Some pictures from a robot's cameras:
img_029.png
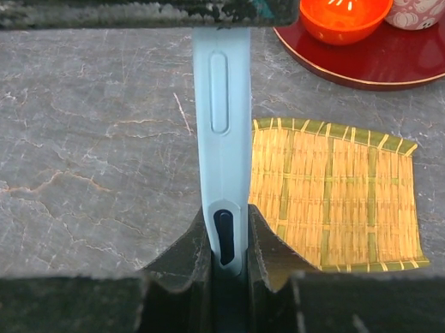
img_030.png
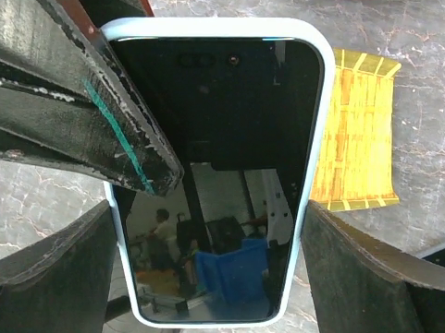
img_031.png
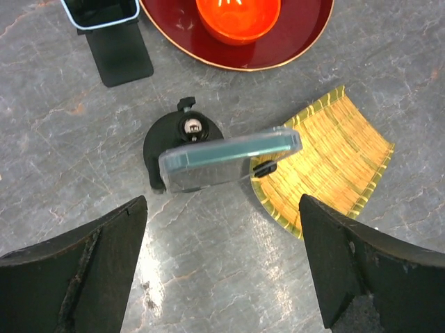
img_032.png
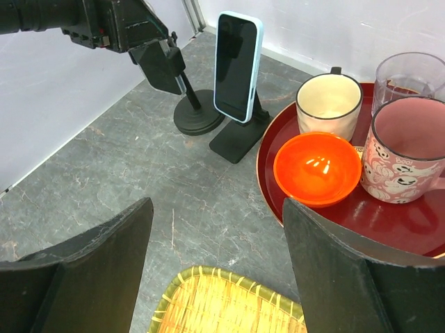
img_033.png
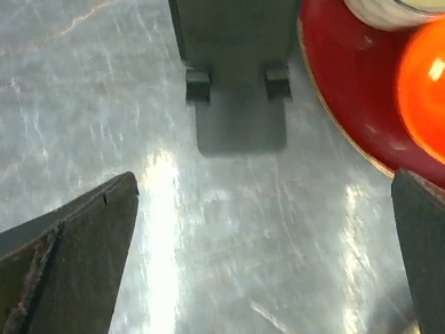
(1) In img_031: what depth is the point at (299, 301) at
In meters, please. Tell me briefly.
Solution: About 0.395 metres from the camera.
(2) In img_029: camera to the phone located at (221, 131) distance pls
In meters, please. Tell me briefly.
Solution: Estimated at 0.076 metres.
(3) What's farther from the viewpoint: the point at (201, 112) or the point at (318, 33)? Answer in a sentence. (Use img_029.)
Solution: The point at (318, 33), it's more distant.
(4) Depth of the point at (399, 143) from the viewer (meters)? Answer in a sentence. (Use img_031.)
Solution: I'd say 0.444 metres.
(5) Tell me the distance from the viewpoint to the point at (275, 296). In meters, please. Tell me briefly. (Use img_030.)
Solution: Looks like 0.166 metres.
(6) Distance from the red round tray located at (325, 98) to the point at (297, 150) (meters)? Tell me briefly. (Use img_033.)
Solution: roughly 0.052 metres
